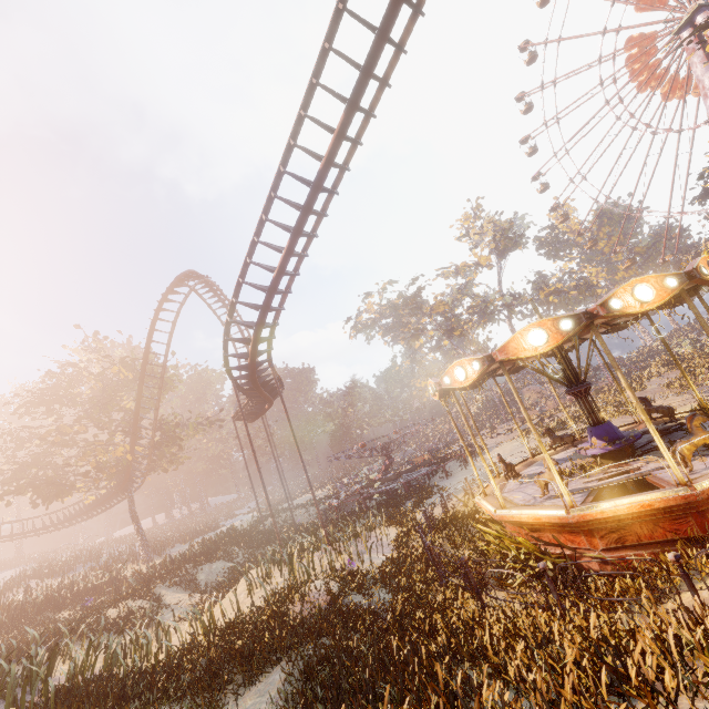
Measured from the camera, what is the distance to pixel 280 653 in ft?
25.1

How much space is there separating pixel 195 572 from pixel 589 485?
21.2m

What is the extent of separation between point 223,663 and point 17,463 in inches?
1155

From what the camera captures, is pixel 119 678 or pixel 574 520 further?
pixel 119 678

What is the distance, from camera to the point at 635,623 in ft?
13.8

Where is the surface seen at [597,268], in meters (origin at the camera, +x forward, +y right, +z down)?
(62.12, 42.61, -15.05)

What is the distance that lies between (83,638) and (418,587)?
12593 millimetres

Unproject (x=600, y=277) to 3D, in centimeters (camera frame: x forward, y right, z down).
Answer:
(6159, 4283, -1338)

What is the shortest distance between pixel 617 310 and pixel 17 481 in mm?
38826

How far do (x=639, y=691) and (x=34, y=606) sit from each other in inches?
1181

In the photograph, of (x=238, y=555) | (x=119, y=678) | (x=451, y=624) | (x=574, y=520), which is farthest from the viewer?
(x=238, y=555)

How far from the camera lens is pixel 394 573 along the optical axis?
11695 millimetres

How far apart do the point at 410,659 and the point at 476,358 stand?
18.9 feet

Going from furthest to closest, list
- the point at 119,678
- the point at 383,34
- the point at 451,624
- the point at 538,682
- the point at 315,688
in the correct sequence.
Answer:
1. the point at 383,34
2. the point at 119,678
3. the point at 451,624
4. the point at 315,688
5. the point at 538,682

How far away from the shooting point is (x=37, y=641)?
12.3 m

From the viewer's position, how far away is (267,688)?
22.5 ft

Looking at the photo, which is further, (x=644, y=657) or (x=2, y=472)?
(x=2, y=472)

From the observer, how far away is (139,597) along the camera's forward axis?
1750 centimetres

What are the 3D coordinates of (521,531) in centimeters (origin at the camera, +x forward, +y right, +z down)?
(892, 420, 445)

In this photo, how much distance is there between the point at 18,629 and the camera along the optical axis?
17703 mm

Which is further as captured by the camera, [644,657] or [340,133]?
[340,133]

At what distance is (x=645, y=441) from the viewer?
10453mm

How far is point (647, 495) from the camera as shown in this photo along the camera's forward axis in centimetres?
651
